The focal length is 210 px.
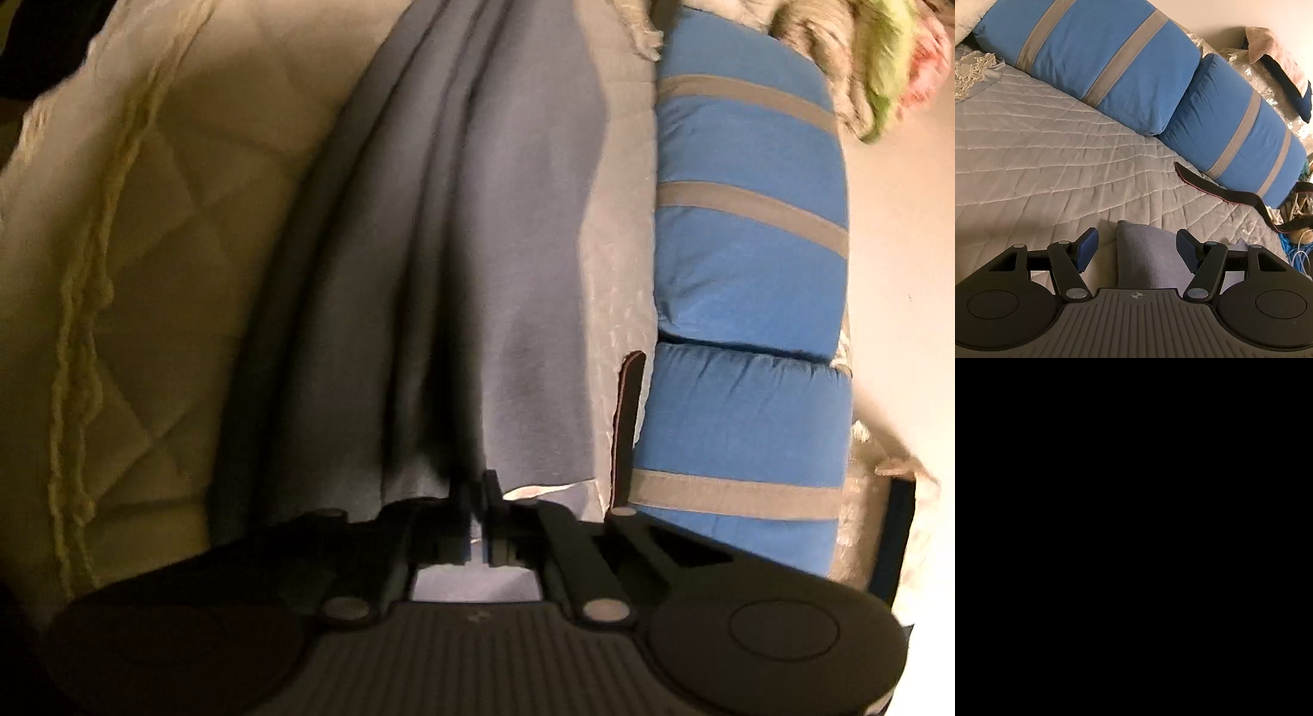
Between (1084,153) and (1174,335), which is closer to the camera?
(1174,335)

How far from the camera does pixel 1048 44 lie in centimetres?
36.9

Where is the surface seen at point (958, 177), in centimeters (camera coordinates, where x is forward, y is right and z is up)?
(16.6, -19.3, 0.4)

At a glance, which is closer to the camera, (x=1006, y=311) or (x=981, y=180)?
(x=1006, y=311)

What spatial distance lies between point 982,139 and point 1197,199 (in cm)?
44.8

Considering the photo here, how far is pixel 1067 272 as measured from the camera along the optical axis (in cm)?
7.0

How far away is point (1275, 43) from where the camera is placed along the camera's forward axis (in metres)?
0.474

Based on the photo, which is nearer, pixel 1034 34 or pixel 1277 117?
pixel 1034 34

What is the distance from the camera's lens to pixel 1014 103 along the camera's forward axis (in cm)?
32.9

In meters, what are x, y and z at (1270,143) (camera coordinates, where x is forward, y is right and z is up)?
(0.576, 0.460, 0.124)

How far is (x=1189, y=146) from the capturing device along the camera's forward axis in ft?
1.828

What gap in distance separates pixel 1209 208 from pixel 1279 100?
570 mm

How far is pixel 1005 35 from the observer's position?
323mm

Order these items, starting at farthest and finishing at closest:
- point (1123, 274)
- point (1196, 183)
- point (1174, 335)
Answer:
point (1196, 183)
point (1123, 274)
point (1174, 335)

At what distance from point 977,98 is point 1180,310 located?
1.357 ft

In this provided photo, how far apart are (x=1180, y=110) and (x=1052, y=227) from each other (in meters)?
0.462

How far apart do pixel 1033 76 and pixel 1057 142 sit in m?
0.257

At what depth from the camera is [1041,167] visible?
0.258m

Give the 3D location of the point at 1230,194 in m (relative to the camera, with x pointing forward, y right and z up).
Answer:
(0.578, 0.292, -0.047)

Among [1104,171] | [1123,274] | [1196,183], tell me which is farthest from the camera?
[1196,183]

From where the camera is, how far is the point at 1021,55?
37.1 centimetres

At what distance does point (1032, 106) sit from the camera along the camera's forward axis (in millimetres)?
354

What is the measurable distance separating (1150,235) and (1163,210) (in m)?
0.127
